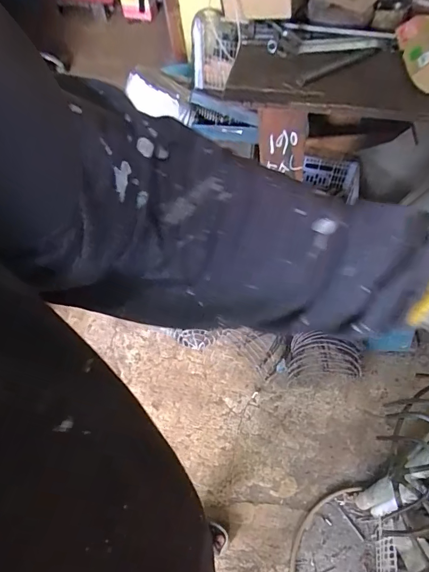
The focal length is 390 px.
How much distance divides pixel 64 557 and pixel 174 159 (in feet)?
0.786

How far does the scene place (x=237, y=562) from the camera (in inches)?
39.36

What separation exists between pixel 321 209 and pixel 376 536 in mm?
1122

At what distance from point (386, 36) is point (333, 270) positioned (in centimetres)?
128.3

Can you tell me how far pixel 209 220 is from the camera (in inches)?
10.13

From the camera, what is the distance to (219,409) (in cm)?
131.6

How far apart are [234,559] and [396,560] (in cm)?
45.6

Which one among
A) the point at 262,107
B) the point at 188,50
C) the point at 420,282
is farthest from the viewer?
the point at 188,50

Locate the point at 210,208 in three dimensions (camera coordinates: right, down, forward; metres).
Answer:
(0.000, -0.045, 0.259)

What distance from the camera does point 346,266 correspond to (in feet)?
0.802

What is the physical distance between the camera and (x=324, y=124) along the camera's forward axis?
1963mm

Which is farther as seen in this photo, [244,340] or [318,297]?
[244,340]

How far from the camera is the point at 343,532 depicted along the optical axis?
100.6 centimetres

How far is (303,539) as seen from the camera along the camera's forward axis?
3.316 feet

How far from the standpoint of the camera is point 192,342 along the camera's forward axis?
147.6 cm

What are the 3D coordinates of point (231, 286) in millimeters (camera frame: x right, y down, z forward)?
(14, 3, 285)

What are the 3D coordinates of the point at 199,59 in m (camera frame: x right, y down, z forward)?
(-0.035, -0.790, 1.625)

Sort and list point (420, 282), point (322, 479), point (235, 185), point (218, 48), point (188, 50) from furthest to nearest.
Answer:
point (188, 50), point (218, 48), point (322, 479), point (235, 185), point (420, 282)

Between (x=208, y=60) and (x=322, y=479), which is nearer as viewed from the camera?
(x=322, y=479)

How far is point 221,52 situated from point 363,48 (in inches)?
19.97

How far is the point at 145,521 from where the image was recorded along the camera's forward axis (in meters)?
0.246
